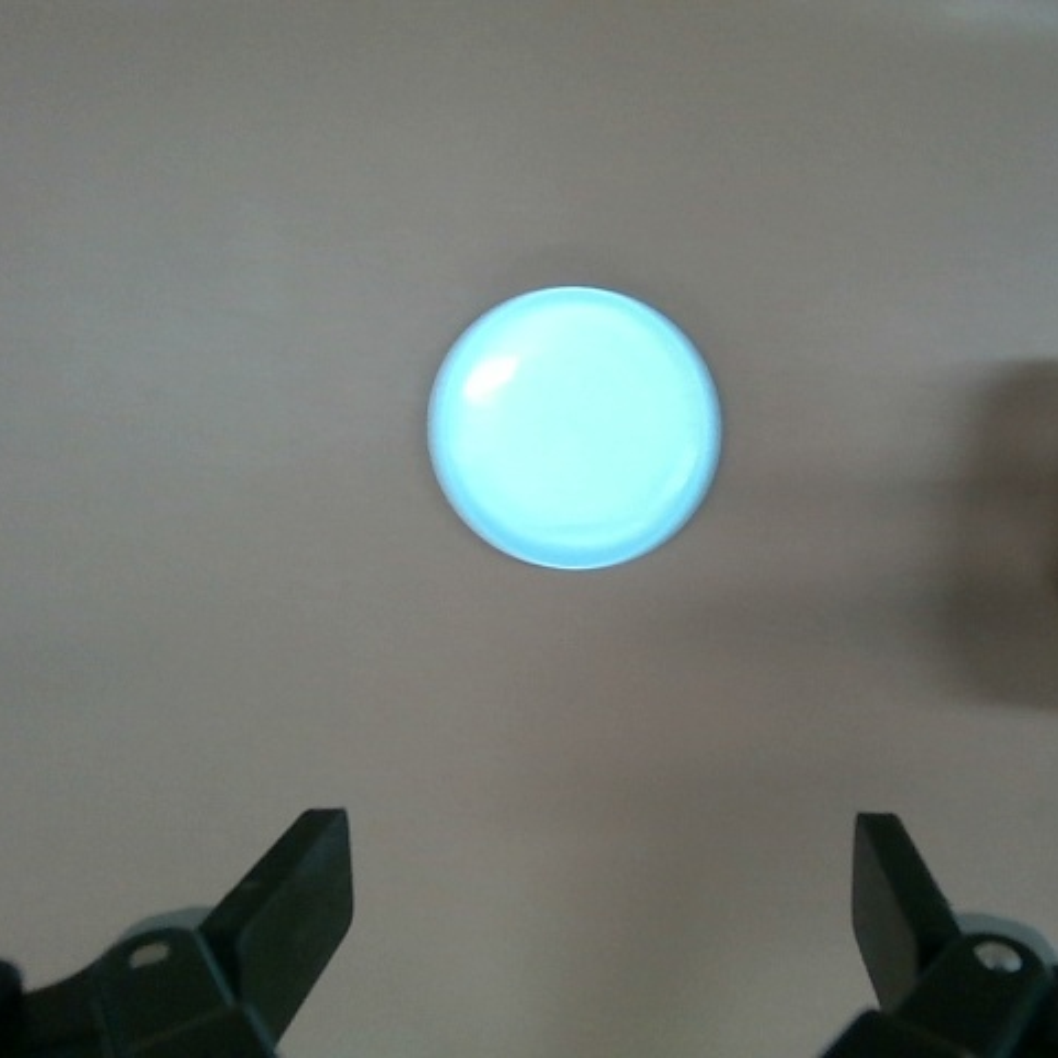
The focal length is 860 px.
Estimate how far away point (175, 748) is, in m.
0.59
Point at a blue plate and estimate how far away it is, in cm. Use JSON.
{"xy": [571, 413], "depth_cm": 57.6}
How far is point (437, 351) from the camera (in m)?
0.57
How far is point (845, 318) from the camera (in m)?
0.59
